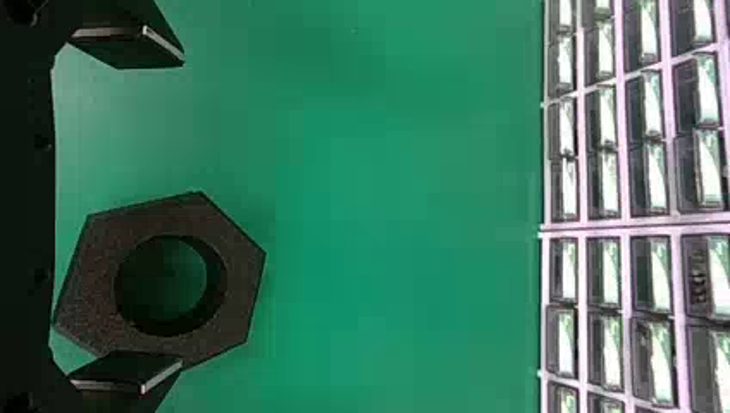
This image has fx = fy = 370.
Input: Depth to the point at (489,59), please. Report lengths in centimetres. Roughly is fine. Number only.
Output: 43
Input: Give the depth of the point at (586,190) relative to the camera. Report lengths in centimetres. Roughly is fine. Number only.
Output: 42
Input: Answer this for the image: the point at (157,295) closer to the camera than the point at (453,222)?
Output: yes
Input: How far from the camera would you say the point at (455,252) is? Report lengths in centimetres. Roughly is fine. Number only.
Output: 38
Input: Find the depth of the point at (253,55). Report lengths in centimetres. Roughly is fine. Number only.
Output: 29
Input: Guess how far the point at (646,238) is from the lens. Report lengths in centimetres. Roughly is fine. Number only.
Output: 36
Input: I'm wondering how far the point at (586,190) is from the point at (455,252). Report lengths in centimetres. Roughly is fine. Number only.
Output: 18
